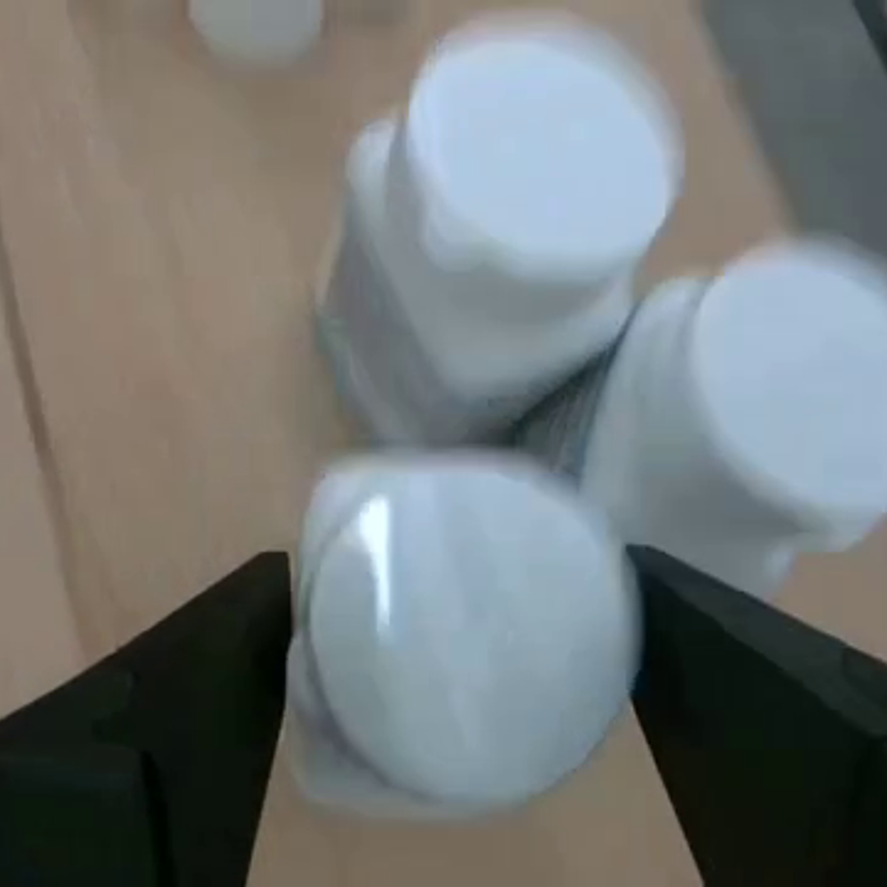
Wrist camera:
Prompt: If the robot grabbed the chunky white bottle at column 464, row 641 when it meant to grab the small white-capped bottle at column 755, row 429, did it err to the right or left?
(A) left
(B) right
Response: A

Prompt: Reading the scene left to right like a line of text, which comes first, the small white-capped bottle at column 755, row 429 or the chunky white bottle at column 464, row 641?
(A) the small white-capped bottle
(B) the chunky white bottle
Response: B

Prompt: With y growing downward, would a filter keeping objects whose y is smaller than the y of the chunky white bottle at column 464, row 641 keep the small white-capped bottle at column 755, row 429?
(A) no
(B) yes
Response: B

